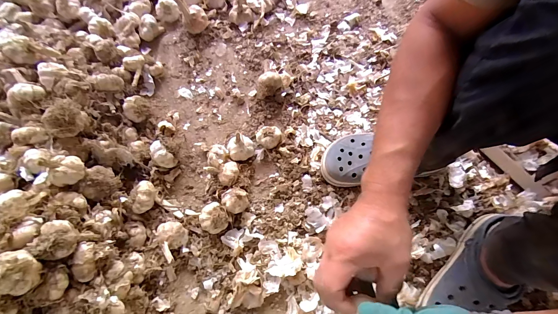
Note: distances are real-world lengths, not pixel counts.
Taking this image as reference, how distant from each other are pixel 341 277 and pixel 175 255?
0.379m

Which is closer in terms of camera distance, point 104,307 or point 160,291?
point 104,307

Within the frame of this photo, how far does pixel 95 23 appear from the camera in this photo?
69.7 cm

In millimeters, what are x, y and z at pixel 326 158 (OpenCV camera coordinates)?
(96, 3, 561)

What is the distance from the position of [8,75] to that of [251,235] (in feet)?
1.913

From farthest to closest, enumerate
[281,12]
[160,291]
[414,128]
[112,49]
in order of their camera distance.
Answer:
[281,12] > [112,49] > [160,291] > [414,128]

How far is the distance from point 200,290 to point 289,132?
0.366 m

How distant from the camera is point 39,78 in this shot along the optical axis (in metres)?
0.552

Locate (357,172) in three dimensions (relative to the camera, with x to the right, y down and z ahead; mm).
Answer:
(157, 31, 548)

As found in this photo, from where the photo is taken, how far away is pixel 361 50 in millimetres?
704

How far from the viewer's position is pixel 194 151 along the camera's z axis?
62.7 cm

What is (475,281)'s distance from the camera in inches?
17.79

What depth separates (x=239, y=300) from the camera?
0.498 meters

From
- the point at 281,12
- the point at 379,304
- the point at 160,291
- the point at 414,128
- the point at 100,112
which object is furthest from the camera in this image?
the point at 281,12

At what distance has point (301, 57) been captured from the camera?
70.5cm

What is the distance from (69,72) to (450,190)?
817 millimetres

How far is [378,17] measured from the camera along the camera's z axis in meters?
0.768

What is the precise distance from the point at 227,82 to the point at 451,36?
51.3 cm

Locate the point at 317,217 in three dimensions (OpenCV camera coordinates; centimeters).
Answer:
(7.6, 12.0, 55.1)

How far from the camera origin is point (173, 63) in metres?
0.723

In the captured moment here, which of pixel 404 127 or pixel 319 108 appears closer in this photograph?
pixel 404 127

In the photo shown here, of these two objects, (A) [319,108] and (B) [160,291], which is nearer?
(B) [160,291]

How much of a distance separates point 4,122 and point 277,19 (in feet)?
2.178
